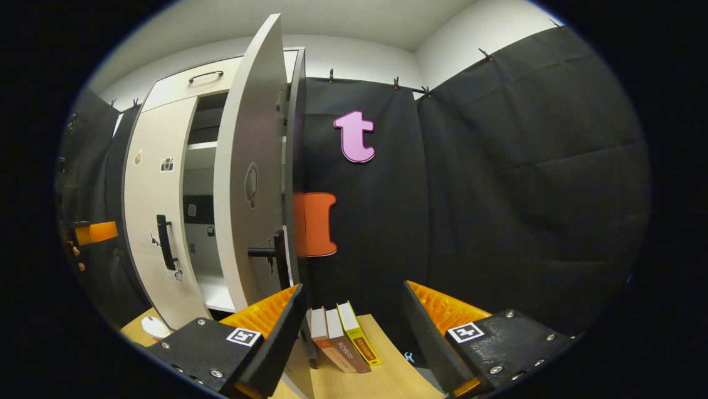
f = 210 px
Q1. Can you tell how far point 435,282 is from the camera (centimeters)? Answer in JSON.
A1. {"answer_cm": 49.3}

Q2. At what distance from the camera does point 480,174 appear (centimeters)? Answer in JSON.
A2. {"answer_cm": 39.7}

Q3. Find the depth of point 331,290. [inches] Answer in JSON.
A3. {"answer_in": 16.2}

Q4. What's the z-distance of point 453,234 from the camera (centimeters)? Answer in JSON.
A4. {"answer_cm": 46.3}

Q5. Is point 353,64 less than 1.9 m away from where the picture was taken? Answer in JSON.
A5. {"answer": true}

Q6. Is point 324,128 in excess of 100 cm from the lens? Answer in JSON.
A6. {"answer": false}

